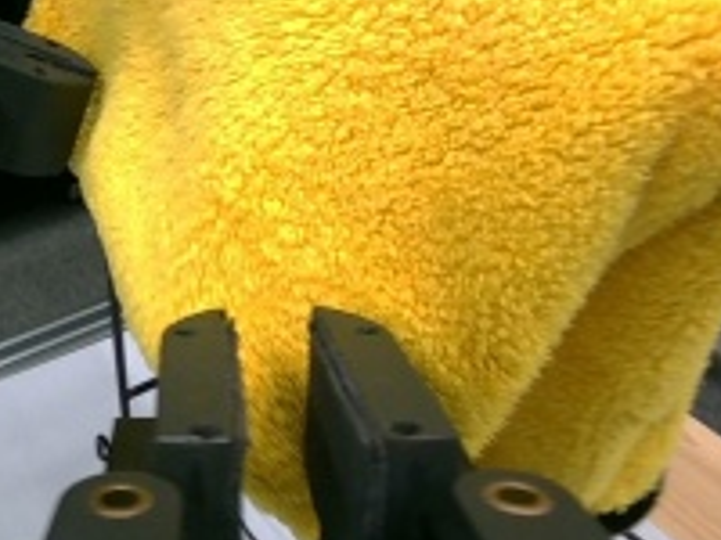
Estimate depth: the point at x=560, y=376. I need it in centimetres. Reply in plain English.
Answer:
Depth: 13.6 cm.
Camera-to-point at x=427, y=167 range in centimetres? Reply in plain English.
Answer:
Close to 12.7 cm.
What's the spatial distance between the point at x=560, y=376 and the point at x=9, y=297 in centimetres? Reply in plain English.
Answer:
Looks like 139.7 cm.
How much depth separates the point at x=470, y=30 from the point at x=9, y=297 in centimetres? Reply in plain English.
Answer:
My estimate is 123.5 cm.
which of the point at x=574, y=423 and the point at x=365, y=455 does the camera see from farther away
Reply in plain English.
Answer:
The point at x=574, y=423, I'd say.
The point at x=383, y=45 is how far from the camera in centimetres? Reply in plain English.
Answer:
Somewhere near 12.8 cm.
